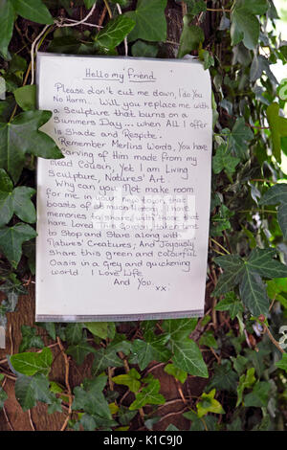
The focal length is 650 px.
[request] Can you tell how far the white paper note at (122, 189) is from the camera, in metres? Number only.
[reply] 0.54
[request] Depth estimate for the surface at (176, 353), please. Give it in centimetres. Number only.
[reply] 57
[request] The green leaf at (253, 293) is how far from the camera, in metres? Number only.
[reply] 0.55
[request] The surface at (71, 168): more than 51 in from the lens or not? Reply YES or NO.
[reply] NO.
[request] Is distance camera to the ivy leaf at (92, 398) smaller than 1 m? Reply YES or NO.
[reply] YES.
